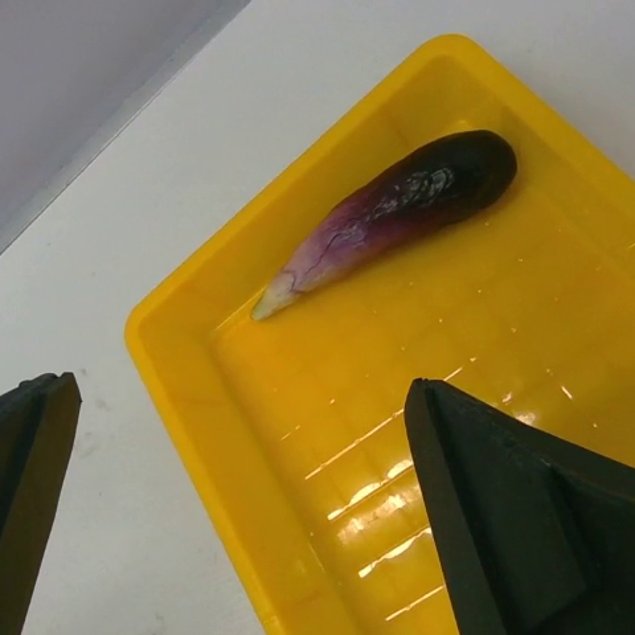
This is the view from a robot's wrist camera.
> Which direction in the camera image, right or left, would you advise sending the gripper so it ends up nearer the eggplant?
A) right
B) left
A) right
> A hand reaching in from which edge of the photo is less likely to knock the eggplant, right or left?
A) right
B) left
B) left
